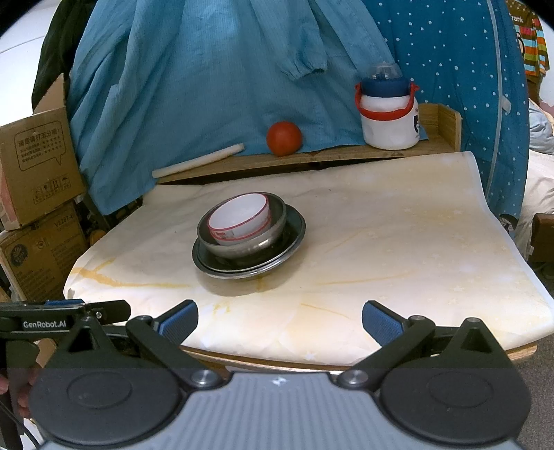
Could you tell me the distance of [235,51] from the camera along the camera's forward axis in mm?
421

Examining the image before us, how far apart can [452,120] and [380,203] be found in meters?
0.218

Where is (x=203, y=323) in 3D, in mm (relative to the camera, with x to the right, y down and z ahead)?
(-85, 91, 262)

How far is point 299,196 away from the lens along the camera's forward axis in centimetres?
46.5

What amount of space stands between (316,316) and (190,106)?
503 mm

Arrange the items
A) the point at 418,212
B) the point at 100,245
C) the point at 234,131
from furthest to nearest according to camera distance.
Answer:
1. the point at 234,131
2. the point at 100,245
3. the point at 418,212

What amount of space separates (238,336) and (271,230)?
12.3 centimetres

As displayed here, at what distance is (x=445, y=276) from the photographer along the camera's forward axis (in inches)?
9.82

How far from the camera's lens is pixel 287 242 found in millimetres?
301

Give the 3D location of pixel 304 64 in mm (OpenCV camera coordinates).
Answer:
(36, -274, 337)

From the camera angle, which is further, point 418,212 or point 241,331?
point 418,212

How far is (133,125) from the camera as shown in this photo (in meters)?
0.437

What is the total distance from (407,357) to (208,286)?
28.1 cm

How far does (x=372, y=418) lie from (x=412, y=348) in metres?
0.033

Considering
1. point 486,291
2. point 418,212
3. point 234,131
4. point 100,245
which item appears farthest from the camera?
point 234,131

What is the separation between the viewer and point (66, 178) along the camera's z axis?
0.350 meters

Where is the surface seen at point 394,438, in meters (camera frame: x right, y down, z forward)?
(0.021, 0.037, 0.034)

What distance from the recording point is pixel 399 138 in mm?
385

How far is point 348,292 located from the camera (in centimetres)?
25.5

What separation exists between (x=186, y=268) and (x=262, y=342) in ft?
0.596

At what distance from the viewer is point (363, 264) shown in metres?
0.296

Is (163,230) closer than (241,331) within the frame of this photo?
No

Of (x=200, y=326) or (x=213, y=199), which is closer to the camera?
(x=200, y=326)
